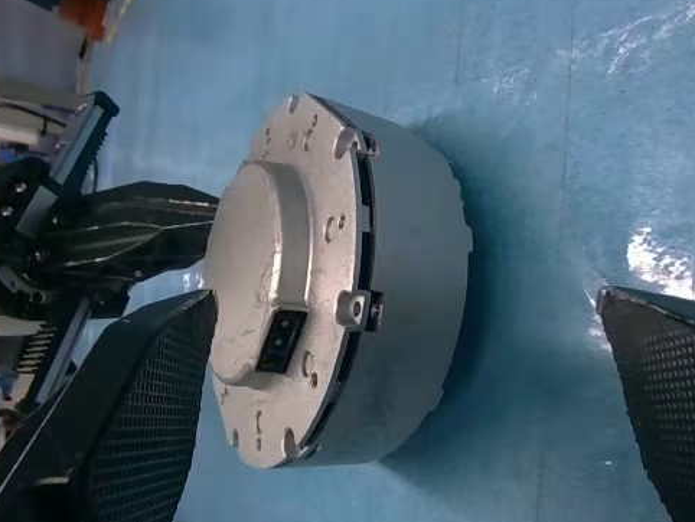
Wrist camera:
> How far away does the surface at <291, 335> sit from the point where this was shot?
The depth is 121 mm.
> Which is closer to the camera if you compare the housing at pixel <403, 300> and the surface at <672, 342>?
Should be the surface at <672, 342>.
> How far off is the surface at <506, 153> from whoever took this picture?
133 mm from the camera.
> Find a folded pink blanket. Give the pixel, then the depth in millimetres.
There isn't a folded pink blanket in this view.
